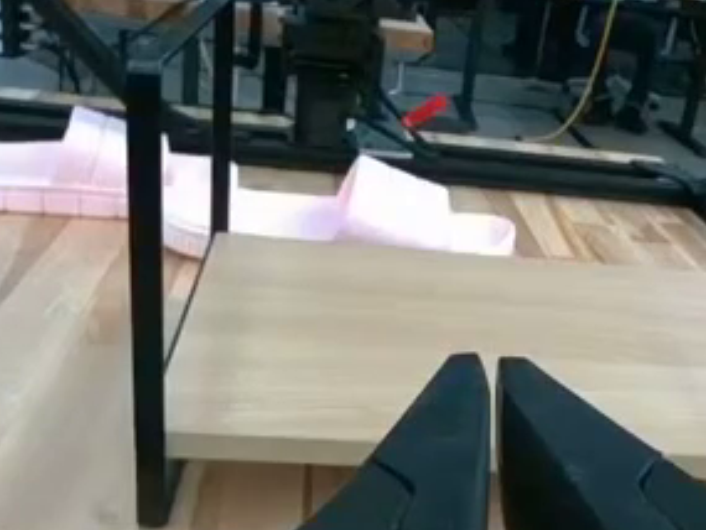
How far is the spot at pixel <615, 434> from me, looking through this camera?
[A] 56 mm [B] 79 mm [C] 40 mm
[B] 79 mm

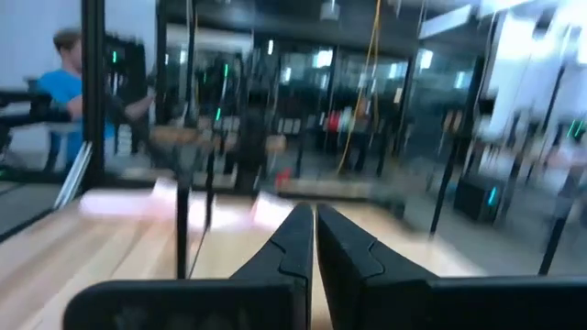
How far is the spot at pixel <20, 97> from me, looking through this camera?
[A] 771 mm [B] 1523 mm [C] 198 mm [D] 391 mm
[A] 771 mm

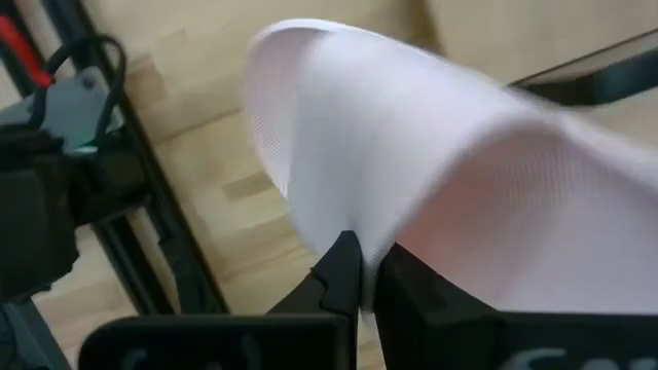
How far is the spot at pixel <509, 255> from me, looking through this camera?
[A] 130 mm [B] 558 mm [C] 269 mm [D] 1158 mm
[A] 130 mm

